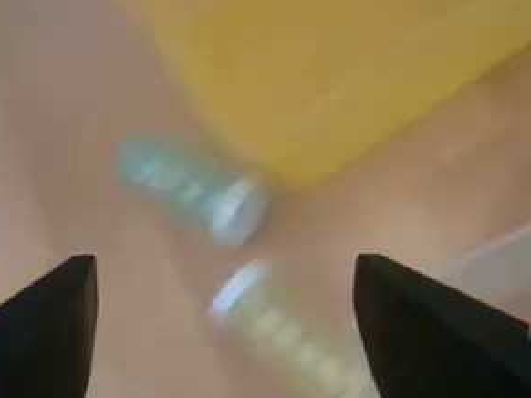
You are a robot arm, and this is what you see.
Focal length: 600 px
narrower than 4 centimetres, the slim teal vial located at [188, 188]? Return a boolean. True
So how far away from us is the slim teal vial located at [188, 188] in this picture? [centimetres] About 24.2 centimetres.
